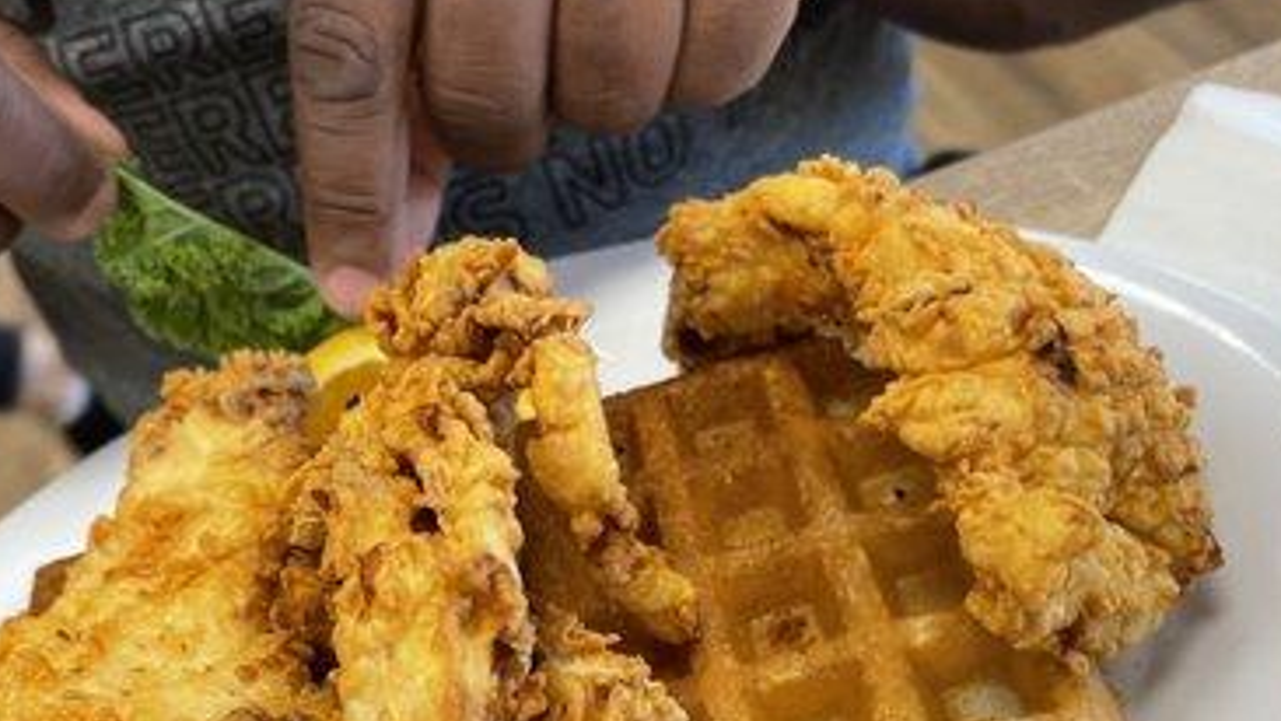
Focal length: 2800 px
Input: need distance the lettuce leaf at pixel <204, 278> to the waffle at pixel <768, 712>
In m, please. Reply in plain English.
Output: It comes to 0.152 m.
Input: So how far away from us is the waffle in this picture, in m? Reply in plain English.
Output: It's 0.455 m away.
Input: What's the z-distance of the lemon wedge from the camera, in m? Reply in plain English.
Output: The camera is 0.505 m from the lemon wedge.
